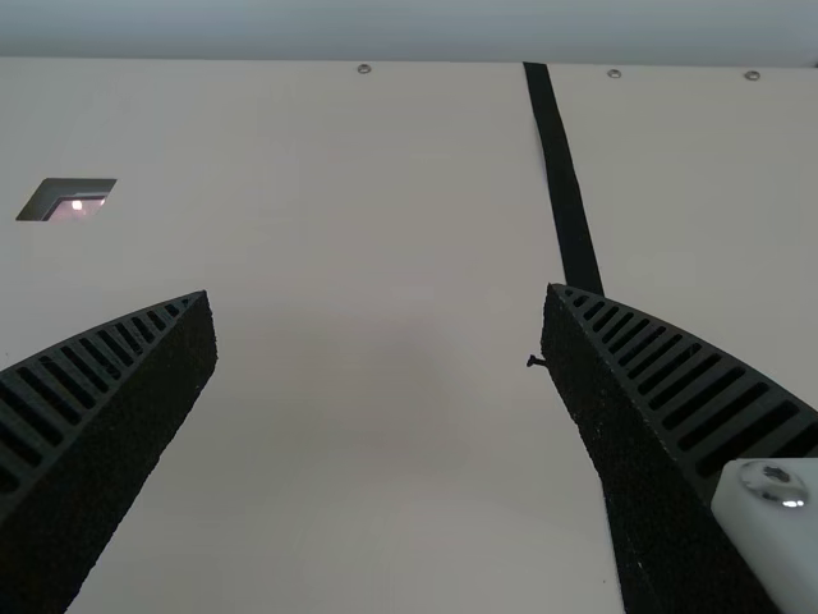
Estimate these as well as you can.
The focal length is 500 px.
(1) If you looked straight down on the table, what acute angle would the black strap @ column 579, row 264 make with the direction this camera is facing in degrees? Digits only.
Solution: 3
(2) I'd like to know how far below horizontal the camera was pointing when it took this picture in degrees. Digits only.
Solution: 53
